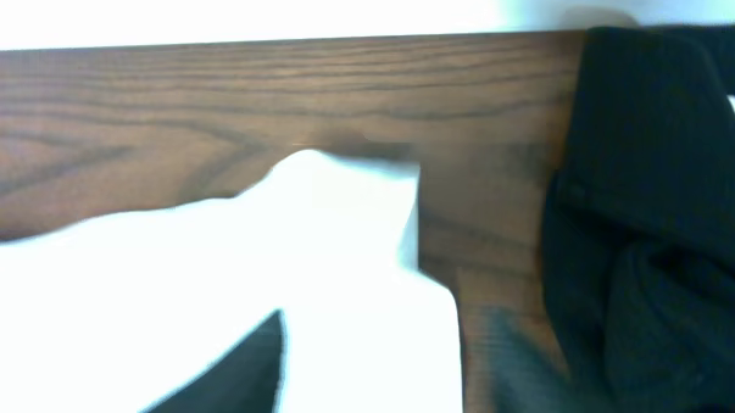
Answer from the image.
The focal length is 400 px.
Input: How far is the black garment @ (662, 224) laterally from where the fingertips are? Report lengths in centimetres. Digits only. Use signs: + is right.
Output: 10.1
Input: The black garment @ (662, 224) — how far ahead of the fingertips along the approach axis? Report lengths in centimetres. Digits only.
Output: 5.4
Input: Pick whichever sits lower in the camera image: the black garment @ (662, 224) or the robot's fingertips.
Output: the robot's fingertips
